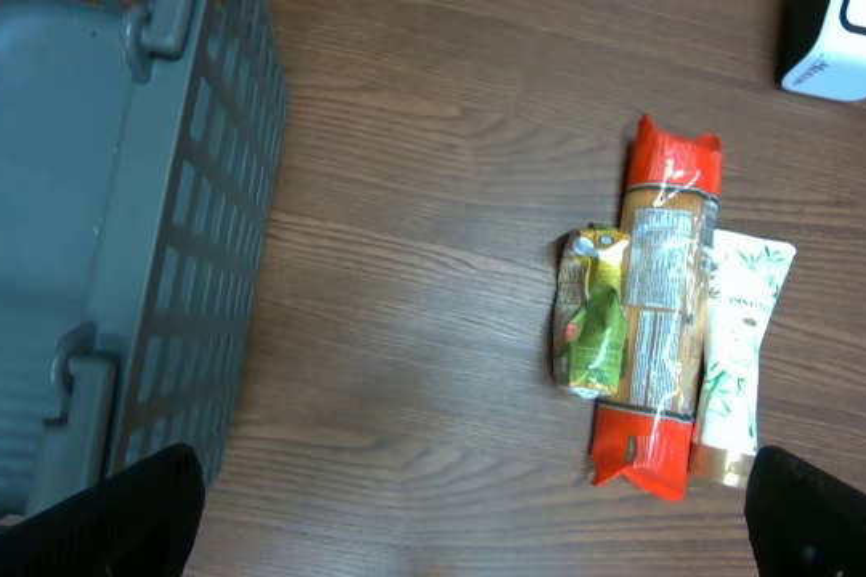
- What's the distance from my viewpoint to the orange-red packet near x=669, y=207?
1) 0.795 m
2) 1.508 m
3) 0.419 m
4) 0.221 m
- 3
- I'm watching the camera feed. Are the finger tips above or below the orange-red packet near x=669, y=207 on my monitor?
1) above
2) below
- 2
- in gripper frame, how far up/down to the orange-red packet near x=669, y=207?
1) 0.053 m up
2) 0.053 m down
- 2
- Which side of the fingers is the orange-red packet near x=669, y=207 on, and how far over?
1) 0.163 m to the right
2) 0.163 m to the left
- 1
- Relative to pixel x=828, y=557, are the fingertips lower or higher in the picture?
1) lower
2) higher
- 2
